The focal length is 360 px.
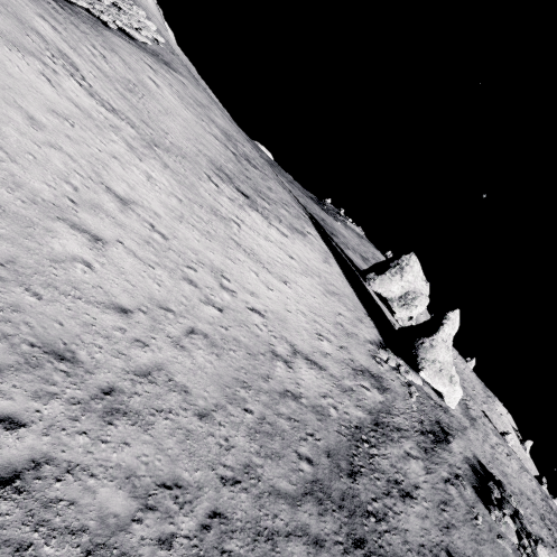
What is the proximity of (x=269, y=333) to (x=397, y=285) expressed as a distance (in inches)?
1031

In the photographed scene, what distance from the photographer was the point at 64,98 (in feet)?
50.1

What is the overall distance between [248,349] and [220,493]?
20.2 feet

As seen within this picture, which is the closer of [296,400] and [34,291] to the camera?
[34,291]

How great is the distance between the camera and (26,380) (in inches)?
310

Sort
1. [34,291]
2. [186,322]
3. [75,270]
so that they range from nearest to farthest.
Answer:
[34,291], [75,270], [186,322]

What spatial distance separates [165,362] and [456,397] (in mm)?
24950

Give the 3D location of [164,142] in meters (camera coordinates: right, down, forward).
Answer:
(-6.58, -7.86, 20.86)

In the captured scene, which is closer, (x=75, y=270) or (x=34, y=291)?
(x=34, y=291)

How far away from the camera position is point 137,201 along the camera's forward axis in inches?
612

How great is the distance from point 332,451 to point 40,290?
11976mm

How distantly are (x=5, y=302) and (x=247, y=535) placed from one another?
329 inches

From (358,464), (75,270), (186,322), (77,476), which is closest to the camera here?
(77,476)

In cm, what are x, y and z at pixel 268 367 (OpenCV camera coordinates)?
(-41, 383, 1560)

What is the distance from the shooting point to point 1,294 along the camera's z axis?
8582mm

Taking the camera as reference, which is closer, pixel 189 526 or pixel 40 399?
pixel 40 399

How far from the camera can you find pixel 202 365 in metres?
12.6

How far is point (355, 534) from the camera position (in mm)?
12414

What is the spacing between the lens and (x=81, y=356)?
30.4ft

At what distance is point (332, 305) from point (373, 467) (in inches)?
473

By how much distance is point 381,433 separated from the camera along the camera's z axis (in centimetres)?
1859

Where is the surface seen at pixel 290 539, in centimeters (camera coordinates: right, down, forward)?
(38, 753, 1043)

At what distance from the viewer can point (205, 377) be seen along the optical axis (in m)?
12.3
